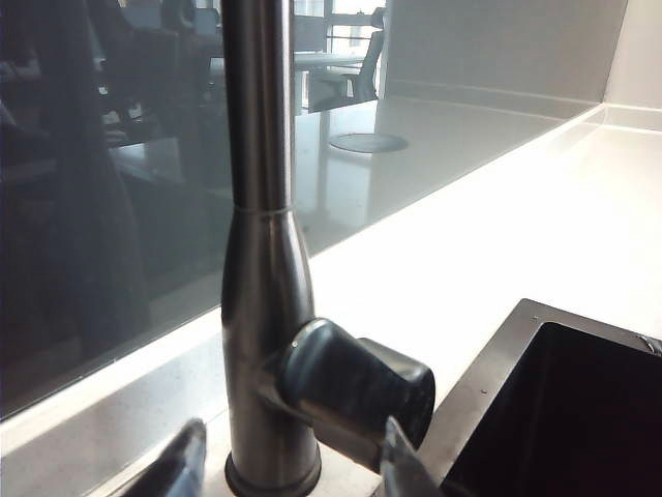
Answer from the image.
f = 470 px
How far in front of the tool tip does the faucet at pixel x=306, y=383 sit along the gripper's pointing direction, ignoring sideways offset? Report lengths in centimetres. Roughly is fine.
=> 5 cm
